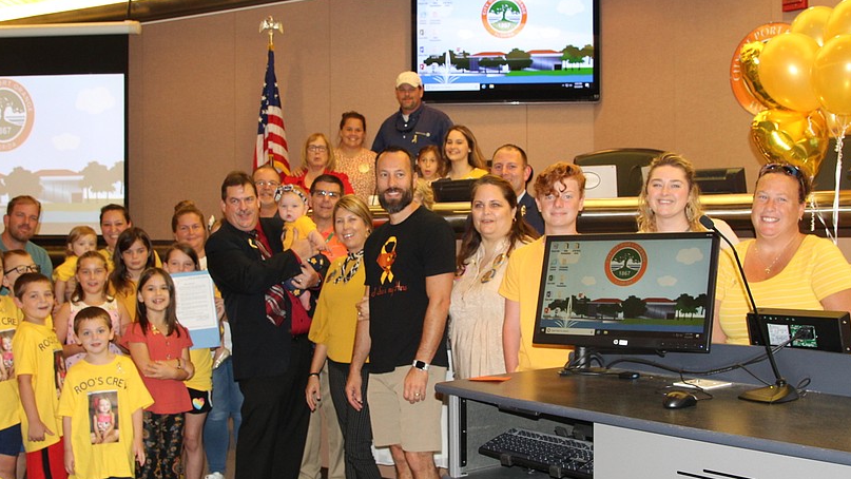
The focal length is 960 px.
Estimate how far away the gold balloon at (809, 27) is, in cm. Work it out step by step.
Edges: (831, 7), (815, 41)
Physical size ~ 18.5 cm
Size in the image = sqrt((831 - 815)**2 + (41 - 7)**2) = 38 px
Depth = focal length * physical size / size in the image = 960 * 18.5 / 38 = 467.4 cm
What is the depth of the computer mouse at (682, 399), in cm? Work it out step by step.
Edges: (662, 399), (698, 399)
Physical size ~ 8.0 cm
Size in the image = 698 - 662 = 36 px
Depth = focal length * physical size / size in the image = 960 * 8.0 / 36 = 213.3 cm
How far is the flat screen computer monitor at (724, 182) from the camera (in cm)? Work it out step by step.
Edges: (696, 182), (746, 180)
Physical size ~ 24.0 cm
Size in the image = sqrt((746 - 696)**2 + (182 - 180)**2) = 50 px
Depth = focal length * physical size / size in the image = 960 * 24.0 / 50 = 460.8 cm
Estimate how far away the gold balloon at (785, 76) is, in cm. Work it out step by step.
Edges: (790, 31), (790, 110)
Physical size ~ 35.7 cm
Size in the image = 110 - 31 = 79 px
Depth = focal length * physical size / size in the image = 960 * 35.7 / 79 = 433.8 cm
